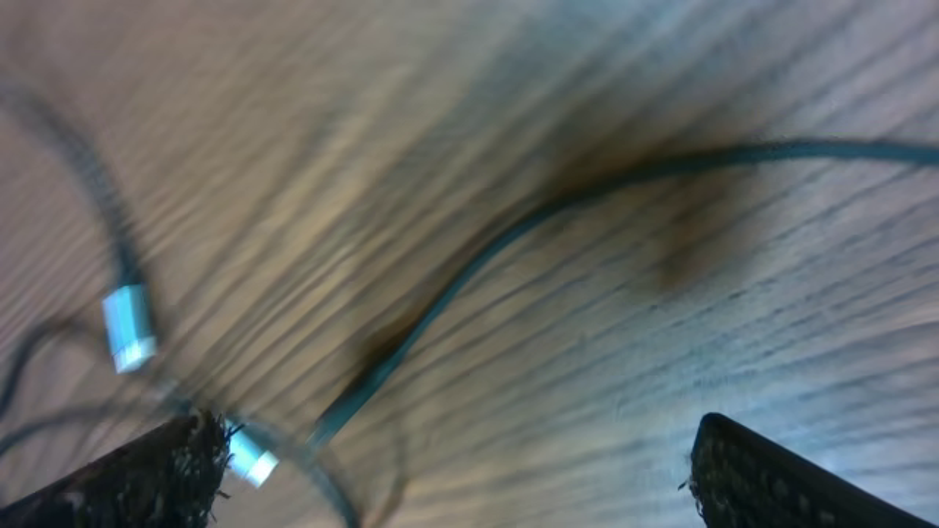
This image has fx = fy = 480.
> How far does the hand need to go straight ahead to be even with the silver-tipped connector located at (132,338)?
82 millimeters
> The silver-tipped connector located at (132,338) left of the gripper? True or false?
true
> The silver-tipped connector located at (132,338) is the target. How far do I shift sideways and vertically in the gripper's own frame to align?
130 millimeters to the left and 32 millimeters down
